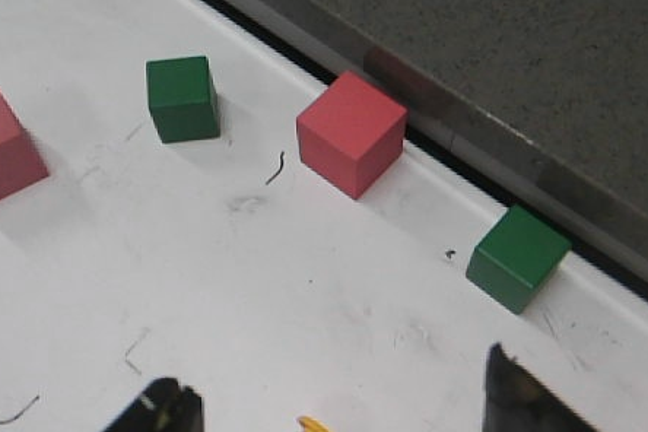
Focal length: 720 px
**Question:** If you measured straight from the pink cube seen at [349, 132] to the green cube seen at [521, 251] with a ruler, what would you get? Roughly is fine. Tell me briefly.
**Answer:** Roughly 15 cm.

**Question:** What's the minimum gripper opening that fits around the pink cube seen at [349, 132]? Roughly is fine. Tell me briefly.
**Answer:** Looks like 8 cm.

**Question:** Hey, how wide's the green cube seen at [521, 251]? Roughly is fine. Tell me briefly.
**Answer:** I'd estimate 5 cm.

